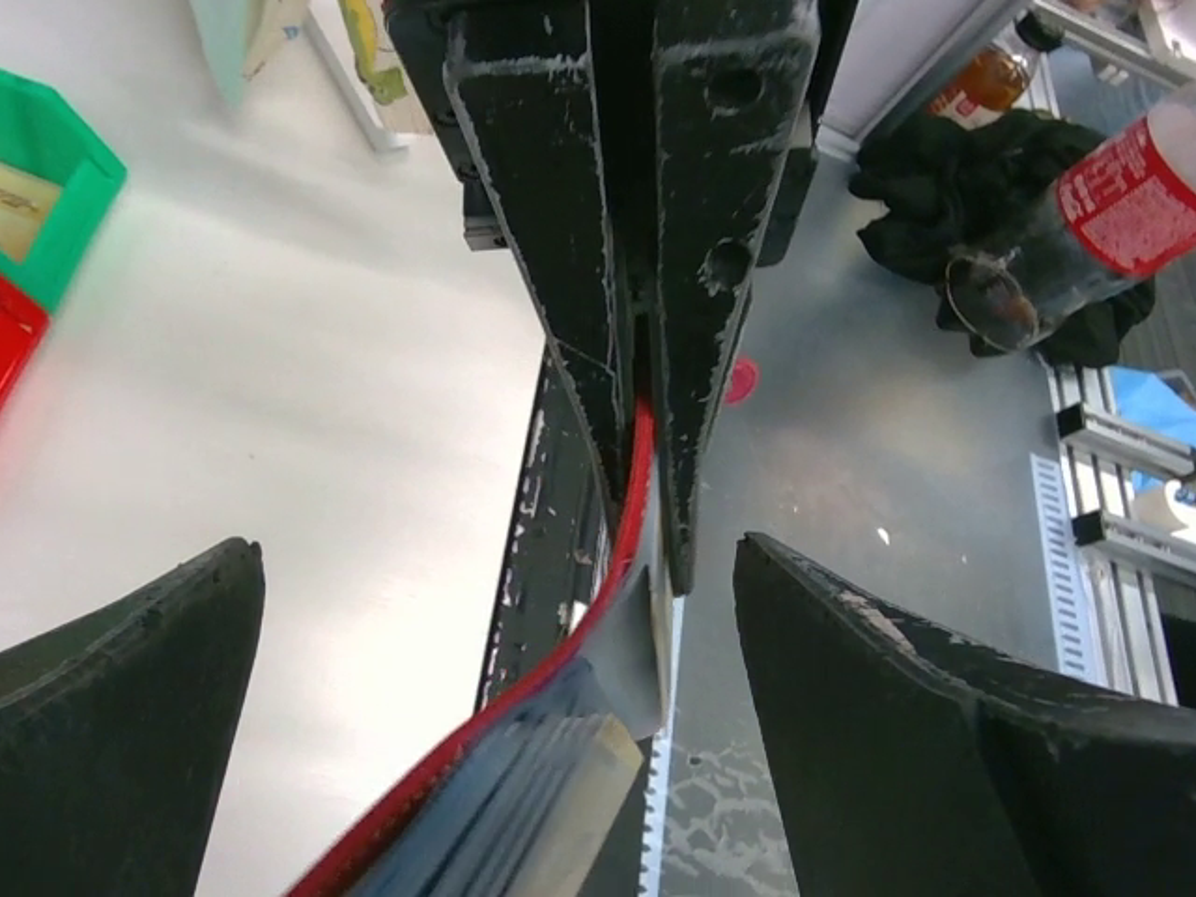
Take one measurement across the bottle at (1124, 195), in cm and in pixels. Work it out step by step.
Physical span ≈ 10.3 cm
Edges: (1097, 148), (1163, 265)
Span in pixels = √((1163 - 1097)² + (265 - 148)²) = 134 px
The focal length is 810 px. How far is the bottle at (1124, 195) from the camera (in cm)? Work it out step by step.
Depth = focal length × physical span / span in pixels = 810 × 10.3 / 134 = 62.3 cm
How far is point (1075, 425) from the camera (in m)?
0.751
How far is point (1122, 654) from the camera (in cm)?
66.9
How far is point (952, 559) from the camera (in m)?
0.653
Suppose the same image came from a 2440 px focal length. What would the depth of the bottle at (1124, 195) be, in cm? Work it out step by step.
Depth = focal length × physical span / span in pixels = 2440 × 10.3 / 134 = 187.6 cm
